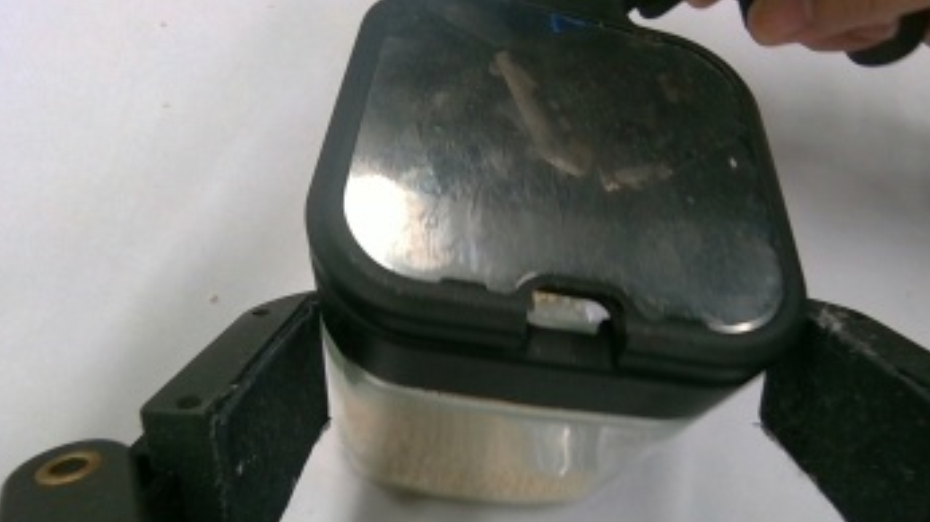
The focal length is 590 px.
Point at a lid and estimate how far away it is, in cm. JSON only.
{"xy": [544, 192], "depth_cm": 9.3}
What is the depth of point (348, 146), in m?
0.079
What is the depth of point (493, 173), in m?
0.088
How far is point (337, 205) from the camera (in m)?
0.074
